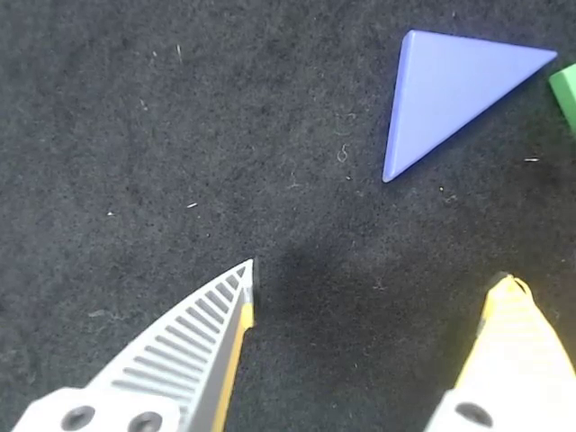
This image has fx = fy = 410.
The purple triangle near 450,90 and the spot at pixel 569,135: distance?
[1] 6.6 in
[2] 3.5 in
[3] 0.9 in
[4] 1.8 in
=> 4
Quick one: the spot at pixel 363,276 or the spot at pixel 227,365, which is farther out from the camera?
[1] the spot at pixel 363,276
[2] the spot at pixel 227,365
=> 1
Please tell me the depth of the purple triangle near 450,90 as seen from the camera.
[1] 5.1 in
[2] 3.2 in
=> 1
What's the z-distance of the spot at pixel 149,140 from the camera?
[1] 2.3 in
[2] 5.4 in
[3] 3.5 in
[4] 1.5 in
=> 2
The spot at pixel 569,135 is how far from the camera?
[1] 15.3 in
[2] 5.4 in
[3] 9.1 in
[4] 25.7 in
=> 2
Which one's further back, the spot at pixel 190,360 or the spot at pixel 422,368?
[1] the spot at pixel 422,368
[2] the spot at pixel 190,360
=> 1
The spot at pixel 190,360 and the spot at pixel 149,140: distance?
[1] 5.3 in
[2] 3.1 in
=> 2
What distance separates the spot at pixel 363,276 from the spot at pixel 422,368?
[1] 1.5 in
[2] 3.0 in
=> 1
